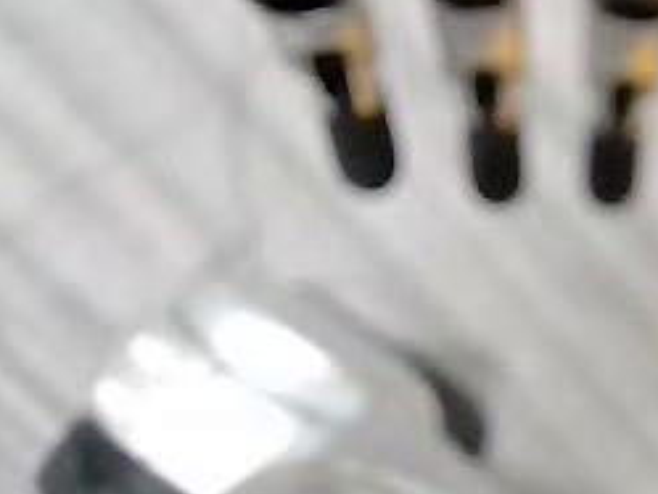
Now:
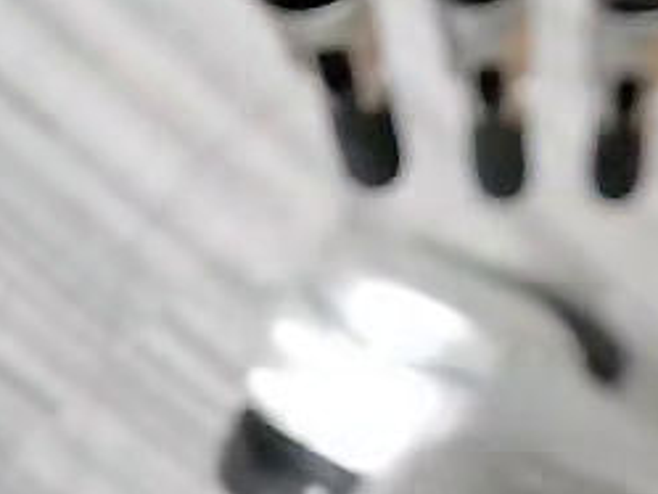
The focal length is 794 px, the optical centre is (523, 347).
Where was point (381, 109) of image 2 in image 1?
on the gripper
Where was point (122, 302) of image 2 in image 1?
out of view
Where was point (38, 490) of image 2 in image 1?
out of view
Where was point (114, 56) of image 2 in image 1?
out of view
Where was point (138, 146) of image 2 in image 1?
out of view
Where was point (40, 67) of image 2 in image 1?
out of view
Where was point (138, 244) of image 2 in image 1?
out of view
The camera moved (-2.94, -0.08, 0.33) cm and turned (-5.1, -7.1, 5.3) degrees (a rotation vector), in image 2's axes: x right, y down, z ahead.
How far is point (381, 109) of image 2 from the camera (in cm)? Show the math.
Same point in image 1: it moves with the camera, so can't triangulate
Depth by eye ~ 17.2 cm
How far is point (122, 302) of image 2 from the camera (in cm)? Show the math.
Same point in image 1: out of view, so can't triangulate
Depth by eye ~ 53.4 cm
